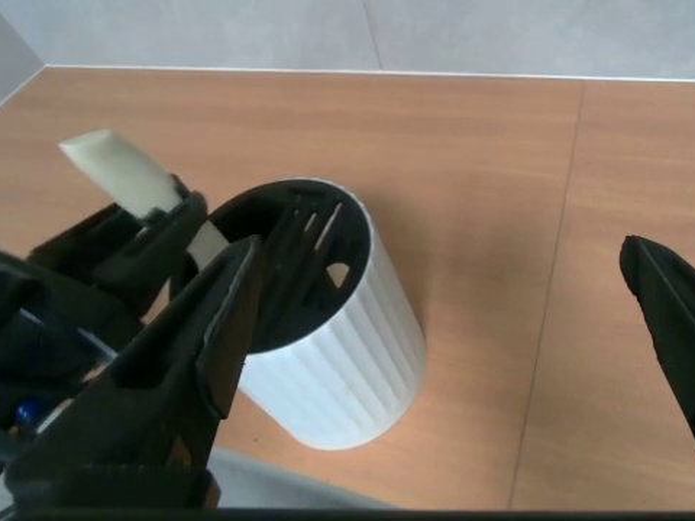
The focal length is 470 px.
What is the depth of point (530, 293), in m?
0.501
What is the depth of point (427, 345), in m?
0.488
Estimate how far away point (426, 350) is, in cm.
48.4
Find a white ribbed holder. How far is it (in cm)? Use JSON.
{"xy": [335, 384], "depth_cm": 33.9}
